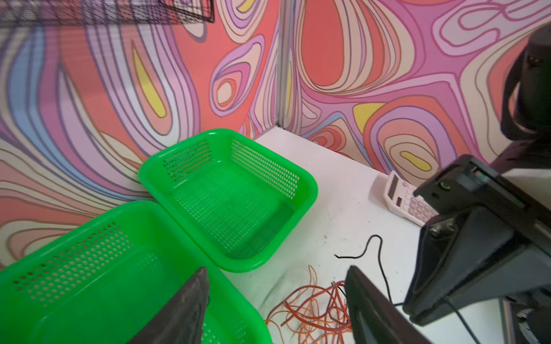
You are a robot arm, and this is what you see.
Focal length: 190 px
How far left/right must the TCP travel to sit in line with the green perforated plastic basket located at column 238, row 196 in cm? Leave out the unit. Count right as positive. Answer: -9.8
What's the along-axis gap between the gripper tips and the green perforated plastic basket located at column 238, row 196 in cm? Leave out the unit. Answer: 37.0
